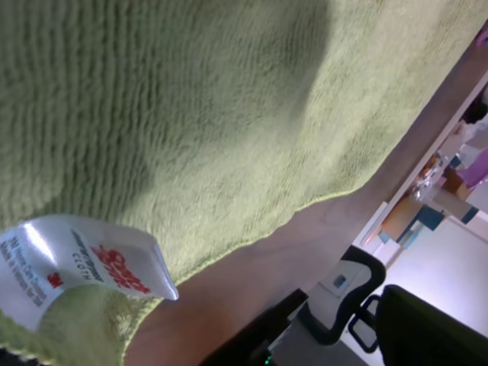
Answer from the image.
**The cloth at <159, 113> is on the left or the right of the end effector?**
left

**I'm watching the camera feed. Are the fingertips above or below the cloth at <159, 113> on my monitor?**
below

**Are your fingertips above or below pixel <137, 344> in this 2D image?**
above

